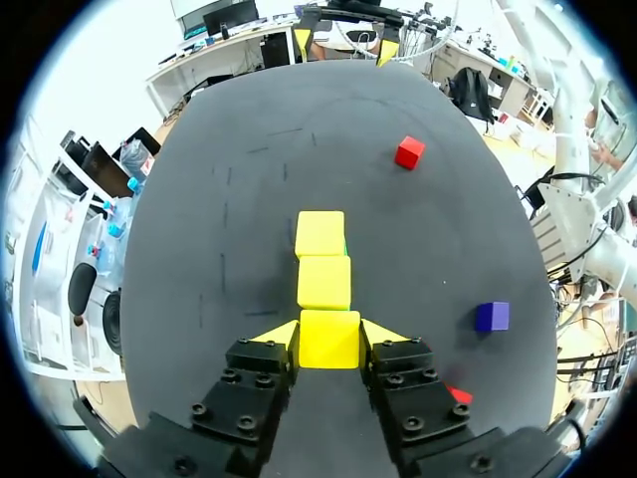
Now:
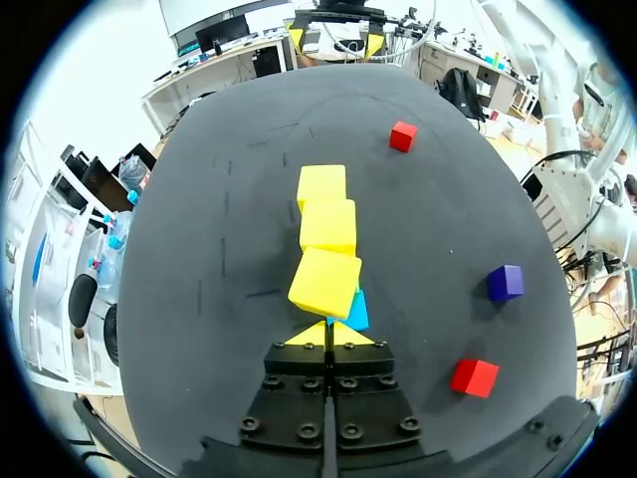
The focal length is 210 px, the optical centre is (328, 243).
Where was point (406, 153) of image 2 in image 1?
[411, 172]
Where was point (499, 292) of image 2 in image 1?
[484, 326]
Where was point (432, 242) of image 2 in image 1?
[426, 272]
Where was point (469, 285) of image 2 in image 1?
[456, 316]
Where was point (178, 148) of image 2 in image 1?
[178, 148]
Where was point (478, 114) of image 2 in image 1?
[487, 115]
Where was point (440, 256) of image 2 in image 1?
[432, 287]
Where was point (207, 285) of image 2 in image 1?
[208, 300]
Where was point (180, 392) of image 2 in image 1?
[184, 396]
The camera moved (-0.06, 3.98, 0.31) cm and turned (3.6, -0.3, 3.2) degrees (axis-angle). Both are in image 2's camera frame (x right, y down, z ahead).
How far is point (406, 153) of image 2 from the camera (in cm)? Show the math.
Match in image 1: (411, 172)
Lens distortion: too large to triangulate
Depth ≈ 26.5 cm
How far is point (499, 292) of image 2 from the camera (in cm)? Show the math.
Match in image 1: (484, 326)
Lens distortion: too large to triangulate
Depth ≈ 15.8 cm
